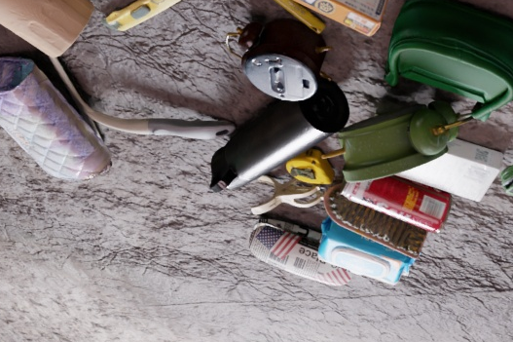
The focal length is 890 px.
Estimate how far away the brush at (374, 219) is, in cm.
118.3
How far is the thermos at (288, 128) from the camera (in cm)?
109.0
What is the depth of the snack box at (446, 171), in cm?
106.3
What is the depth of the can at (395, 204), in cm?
112.5
